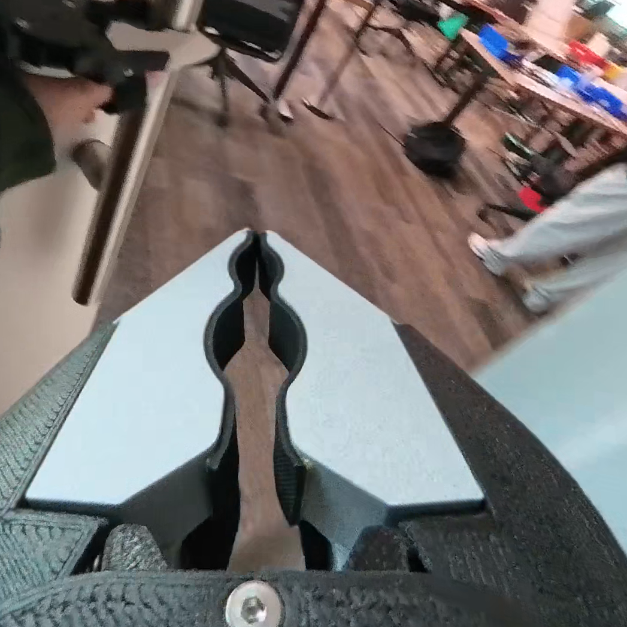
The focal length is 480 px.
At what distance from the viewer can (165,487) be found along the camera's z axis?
0.07m

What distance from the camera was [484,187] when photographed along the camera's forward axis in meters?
3.69

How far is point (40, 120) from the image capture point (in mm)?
251

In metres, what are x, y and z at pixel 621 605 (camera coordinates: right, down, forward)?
(0.034, 0.032, 0.061)

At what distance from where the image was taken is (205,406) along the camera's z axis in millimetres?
79

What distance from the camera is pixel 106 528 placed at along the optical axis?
6.2 centimetres

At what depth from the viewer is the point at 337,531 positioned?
2.95 inches

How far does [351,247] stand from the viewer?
2299 mm

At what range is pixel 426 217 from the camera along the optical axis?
114.38 inches

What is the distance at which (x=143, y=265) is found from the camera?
1589 millimetres
